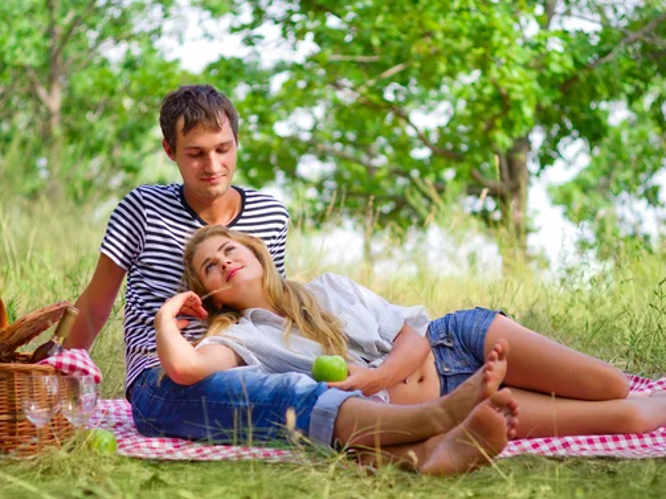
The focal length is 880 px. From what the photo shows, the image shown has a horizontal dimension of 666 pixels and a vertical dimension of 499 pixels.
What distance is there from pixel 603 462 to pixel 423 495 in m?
0.73

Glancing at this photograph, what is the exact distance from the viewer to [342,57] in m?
9.25

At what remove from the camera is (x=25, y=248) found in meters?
6.29

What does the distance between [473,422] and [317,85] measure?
7.58 m

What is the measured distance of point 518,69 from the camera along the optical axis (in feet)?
27.6

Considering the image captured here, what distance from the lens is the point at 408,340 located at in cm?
293

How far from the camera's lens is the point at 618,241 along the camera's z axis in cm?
600

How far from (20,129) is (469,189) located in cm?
550

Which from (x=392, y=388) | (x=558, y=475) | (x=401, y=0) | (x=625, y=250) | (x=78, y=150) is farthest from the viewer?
(x=78, y=150)

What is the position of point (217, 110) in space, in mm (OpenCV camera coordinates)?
(-418, -505, 3206)

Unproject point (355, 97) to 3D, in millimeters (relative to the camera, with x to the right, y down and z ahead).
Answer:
(253, -1714, 9920)

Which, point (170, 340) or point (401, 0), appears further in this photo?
point (401, 0)

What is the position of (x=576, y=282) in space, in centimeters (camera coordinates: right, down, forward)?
(149, 20, 538)

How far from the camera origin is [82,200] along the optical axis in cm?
863

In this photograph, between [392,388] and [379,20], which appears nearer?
[392,388]

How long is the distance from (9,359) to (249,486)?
105cm

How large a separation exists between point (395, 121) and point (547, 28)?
2.04 metres

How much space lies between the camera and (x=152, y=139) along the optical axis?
15.3 metres

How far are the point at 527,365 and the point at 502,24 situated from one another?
5990mm

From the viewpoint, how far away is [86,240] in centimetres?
643

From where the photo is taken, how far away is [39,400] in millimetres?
2654

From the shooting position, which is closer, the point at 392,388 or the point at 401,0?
the point at 392,388

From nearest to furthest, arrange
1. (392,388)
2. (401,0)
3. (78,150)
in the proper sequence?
1. (392,388)
2. (401,0)
3. (78,150)
